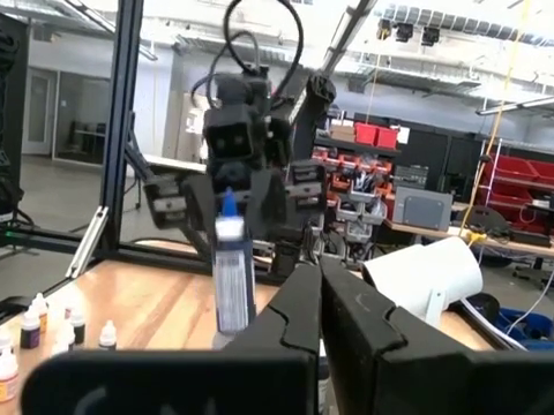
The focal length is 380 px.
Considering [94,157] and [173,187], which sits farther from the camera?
[94,157]

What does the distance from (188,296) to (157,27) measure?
190.10 inches

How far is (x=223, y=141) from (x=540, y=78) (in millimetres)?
5274

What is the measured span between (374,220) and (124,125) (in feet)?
5.909

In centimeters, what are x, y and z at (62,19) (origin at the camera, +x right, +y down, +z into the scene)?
(-261.2, -230.1, 456.5)

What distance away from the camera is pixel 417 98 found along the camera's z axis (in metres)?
4.697

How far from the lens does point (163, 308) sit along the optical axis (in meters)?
0.582

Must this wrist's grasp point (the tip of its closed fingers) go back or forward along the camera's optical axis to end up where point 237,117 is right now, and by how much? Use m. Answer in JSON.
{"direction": "forward", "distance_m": 0.249}

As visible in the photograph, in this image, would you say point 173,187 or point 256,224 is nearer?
point 256,224

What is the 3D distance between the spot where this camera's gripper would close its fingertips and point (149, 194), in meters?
0.308

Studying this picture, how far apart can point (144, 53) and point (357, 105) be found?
272.6cm

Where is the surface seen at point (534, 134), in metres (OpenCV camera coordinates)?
(3.393, -0.963, 4.833)

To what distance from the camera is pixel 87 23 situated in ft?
15.156

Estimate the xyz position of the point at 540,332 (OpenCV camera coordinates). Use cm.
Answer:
(172.2, 81.8, 238.9)

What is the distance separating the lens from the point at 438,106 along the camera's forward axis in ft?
15.418

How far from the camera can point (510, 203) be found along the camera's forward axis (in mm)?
4019

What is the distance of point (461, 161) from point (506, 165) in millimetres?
522

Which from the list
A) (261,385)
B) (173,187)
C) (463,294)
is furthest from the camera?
(463,294)

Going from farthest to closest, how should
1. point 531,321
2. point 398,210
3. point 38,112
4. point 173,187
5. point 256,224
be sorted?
point 38,112 > point 531,321 > point 398,210 > point 173,187 > point 256,224

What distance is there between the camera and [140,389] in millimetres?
36

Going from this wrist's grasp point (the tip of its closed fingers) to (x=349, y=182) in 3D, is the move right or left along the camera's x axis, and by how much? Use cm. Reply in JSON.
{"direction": "right", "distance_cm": 43.5}

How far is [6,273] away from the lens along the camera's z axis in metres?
2.436

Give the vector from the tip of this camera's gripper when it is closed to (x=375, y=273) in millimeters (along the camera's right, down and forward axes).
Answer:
(131, 77, 431)

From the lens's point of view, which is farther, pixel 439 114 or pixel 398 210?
pixel 439 114

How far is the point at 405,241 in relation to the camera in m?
2.438

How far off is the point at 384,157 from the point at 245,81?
206.3 centimetres

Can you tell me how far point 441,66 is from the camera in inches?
176.29
